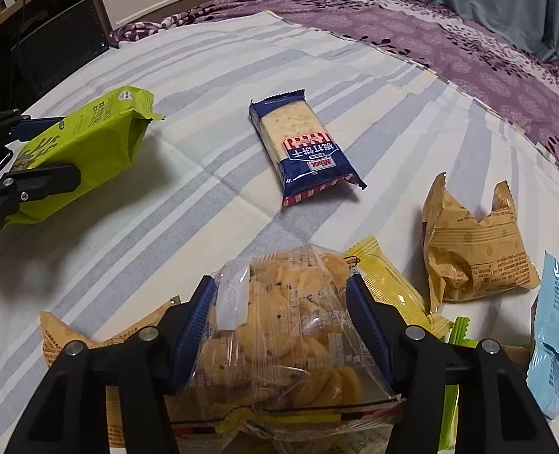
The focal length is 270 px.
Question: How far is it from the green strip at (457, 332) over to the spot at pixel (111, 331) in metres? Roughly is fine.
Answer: About 0.19 m

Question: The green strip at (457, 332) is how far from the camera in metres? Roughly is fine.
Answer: About 0.11 m

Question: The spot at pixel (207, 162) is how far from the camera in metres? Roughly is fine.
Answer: About 0.20 m

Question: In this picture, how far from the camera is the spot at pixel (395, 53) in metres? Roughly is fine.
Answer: About 0.46 m

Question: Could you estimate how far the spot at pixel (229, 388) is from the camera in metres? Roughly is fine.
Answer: About 0.08 m

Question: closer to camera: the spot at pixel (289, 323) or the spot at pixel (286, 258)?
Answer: The spot at pixel (289, 323)

